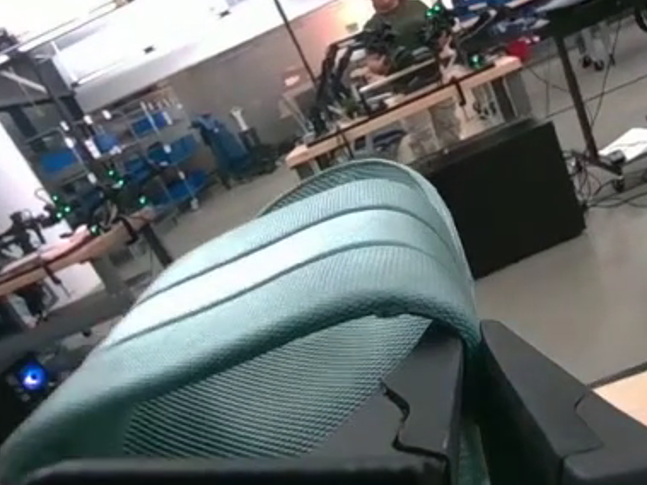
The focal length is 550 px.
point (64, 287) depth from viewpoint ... 3.24 m.
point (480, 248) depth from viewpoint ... 2.44 m.
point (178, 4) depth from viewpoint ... 4.94 m.
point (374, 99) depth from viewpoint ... 2.87 m.
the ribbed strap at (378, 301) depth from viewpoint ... 0.10 m.
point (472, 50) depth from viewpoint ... 2.81 m.
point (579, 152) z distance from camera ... 2.84 m.
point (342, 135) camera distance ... 2.74 m.
